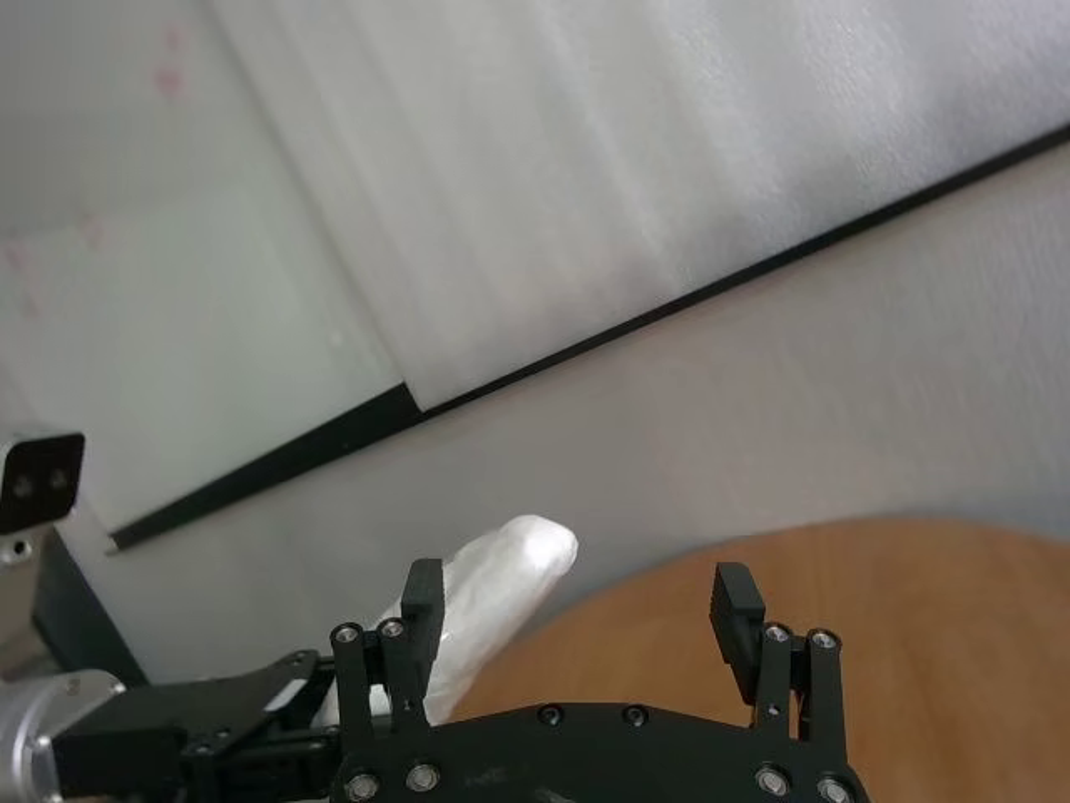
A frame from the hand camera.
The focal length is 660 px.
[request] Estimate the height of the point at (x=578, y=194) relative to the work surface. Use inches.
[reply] 14.7 in
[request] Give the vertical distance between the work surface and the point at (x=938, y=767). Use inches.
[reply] 0.0 in
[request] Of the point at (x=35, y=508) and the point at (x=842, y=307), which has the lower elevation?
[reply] the point at (x=842, y=307)
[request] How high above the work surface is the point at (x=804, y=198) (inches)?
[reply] 11.0 in
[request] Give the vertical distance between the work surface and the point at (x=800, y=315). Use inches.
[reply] 7.5 in
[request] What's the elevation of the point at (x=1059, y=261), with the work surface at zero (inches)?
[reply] 6.4 in
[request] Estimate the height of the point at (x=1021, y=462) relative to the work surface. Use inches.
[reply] 0.8 in
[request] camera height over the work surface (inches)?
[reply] 11.5 in
